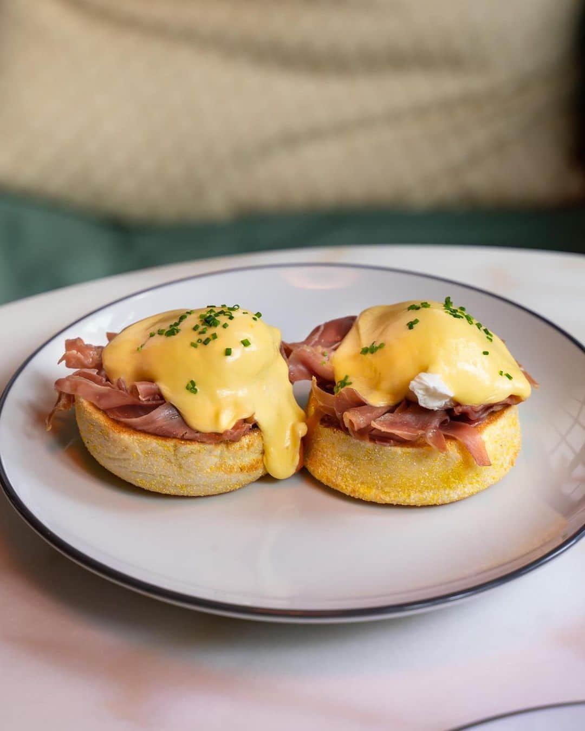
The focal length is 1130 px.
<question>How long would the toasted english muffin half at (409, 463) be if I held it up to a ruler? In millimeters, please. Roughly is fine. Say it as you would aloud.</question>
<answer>eighty-six millimetres</answer>
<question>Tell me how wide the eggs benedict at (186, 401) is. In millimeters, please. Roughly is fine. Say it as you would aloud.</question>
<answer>one hundred three millimetres</answer>
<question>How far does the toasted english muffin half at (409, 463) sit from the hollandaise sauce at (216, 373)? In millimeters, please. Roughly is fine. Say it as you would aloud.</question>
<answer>eighty-seven millimetres</answer>
